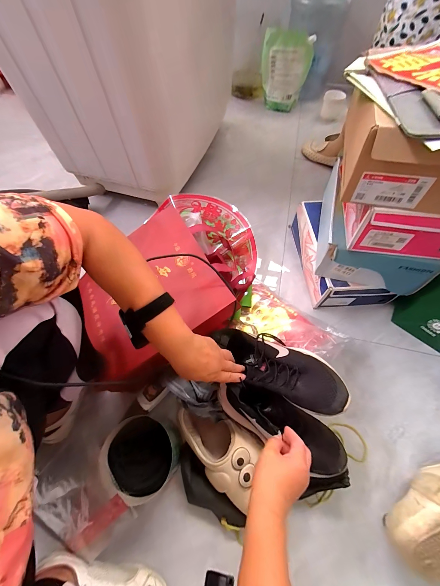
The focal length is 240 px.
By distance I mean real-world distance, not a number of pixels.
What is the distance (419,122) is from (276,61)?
1.10 meters

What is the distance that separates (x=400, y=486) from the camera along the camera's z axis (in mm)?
485

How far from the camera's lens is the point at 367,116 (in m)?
0.42

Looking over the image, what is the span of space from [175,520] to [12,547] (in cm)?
37.6

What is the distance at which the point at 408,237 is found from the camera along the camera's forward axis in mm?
445

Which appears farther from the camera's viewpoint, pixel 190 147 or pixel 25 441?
pixel 190 147

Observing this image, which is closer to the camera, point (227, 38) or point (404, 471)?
point (404, 471)

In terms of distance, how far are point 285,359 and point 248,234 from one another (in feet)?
1.23

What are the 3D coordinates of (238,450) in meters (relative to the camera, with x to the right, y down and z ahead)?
(0.035, 0.296, 0.443)

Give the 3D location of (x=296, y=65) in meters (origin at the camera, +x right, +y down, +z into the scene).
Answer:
(0.329, -0.979, 1.016)

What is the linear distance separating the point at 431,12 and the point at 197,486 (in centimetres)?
118.4

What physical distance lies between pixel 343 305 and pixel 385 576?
540 millimetres

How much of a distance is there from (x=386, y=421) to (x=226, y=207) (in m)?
0.68

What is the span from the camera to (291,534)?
1.549 ft

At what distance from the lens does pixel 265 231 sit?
0.83 meters

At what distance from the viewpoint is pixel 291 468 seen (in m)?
0.33

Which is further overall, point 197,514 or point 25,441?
point 197,514

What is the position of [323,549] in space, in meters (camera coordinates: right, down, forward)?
(0.200, 0.494, 0.454)

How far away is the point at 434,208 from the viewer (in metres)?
0.39

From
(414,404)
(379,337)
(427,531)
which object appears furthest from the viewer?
(379,337)

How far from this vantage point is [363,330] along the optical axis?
65.3cm

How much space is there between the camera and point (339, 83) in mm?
1197

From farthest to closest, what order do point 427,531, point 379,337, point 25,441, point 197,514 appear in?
point 379,337 → point 197,514 → point 427,531 → point 25,441
